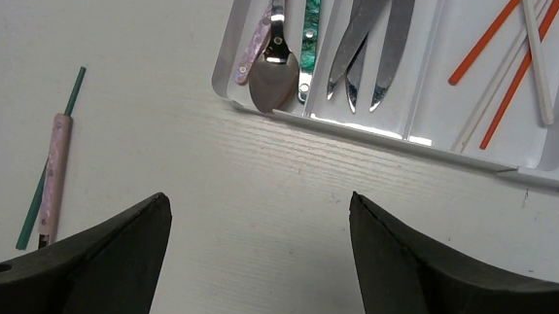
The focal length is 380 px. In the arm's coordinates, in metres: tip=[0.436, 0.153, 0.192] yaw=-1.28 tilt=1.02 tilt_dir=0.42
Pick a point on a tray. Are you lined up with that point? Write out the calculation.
Tray: pixel (441, 68)
Spot straight below the gripper: (310, 206)
Error right in the picture ≈ 0.108 m
Error up in the picture ≈ 0.110 m
Picture right, in the arm's axes = (cos(yaw), sin(yaw)) = (cos(-1.28), sin(-1.28)) = (0.287, -0.958)
Picture up, in the arm's axes = (-sin(yaw), cos(yaw)) = (0.958, 0.287)
Move = error right × picture right + error up × picture up = 0.108 × (0.287, -0.958) + 0.110 × (0.958, 0.287) = (0.136, -0.072) m
Target = tip + move = (0.436, 0.153) + (0.136, -0.072) = (0.572, 0.081) m
Length of the move = √(0.136² + (-0.072)²) = 0.154 m
Lined up (within 0.02 m)? 0.154 ≥ 0.02, so no
